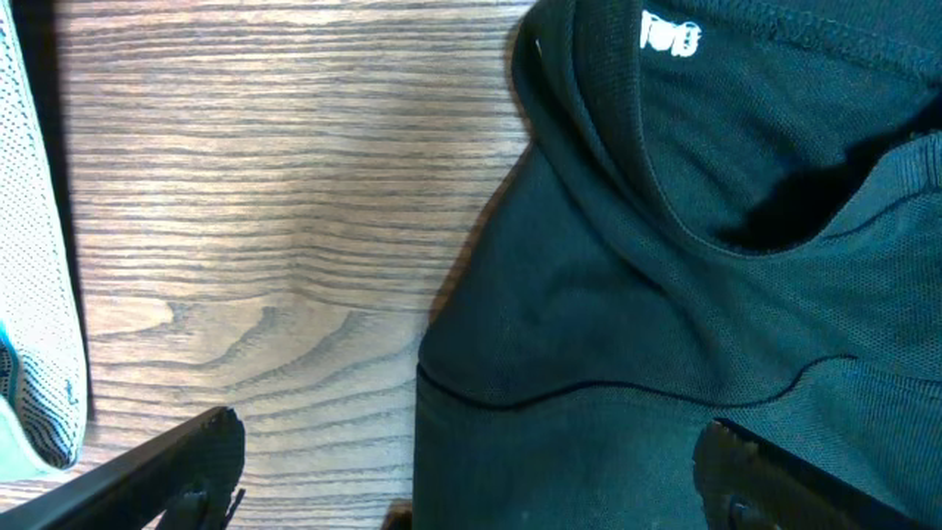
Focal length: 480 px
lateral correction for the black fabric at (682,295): right
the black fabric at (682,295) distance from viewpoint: 148 mm
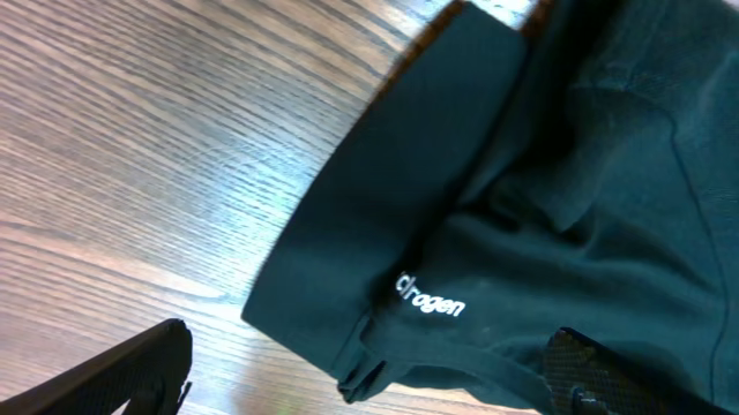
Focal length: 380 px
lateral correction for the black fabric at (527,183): right
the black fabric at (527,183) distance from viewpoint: 145 mm
